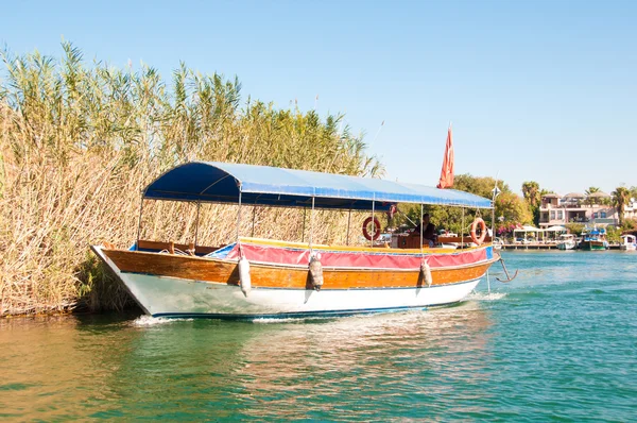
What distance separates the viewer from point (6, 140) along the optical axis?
12961mm

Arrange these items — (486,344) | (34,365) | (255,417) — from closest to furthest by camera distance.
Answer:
1. (255,417)
2. (34,365)
3. (486,344)

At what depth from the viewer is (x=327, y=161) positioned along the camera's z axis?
22500mm

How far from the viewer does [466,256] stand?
16.8 metres

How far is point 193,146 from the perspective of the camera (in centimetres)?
1722

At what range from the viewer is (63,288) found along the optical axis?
13.4 meters

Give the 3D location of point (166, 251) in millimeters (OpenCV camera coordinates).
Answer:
(-3282, 858, 13148)

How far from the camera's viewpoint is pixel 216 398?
797 centimetres

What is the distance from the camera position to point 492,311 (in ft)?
53.4

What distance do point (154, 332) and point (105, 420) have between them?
478 cm

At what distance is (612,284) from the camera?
2498 cm

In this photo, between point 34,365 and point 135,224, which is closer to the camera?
point 34,365

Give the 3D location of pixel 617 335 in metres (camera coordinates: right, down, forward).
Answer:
(6.28, 2.60, 12.83)

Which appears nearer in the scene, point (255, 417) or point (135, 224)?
point (255, 417)

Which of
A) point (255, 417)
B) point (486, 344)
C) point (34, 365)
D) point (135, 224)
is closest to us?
point (255, 417)

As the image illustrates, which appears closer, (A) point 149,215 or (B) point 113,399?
(B) point 113,399

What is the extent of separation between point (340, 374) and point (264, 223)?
9985mm

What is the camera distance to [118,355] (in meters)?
10.0

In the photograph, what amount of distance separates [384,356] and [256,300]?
130 inches

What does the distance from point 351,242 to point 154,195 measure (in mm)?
9894

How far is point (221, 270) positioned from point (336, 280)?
2731 mm

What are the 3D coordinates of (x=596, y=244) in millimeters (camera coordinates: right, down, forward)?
(32803, 3951, 72125)

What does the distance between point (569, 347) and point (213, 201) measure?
339 inches
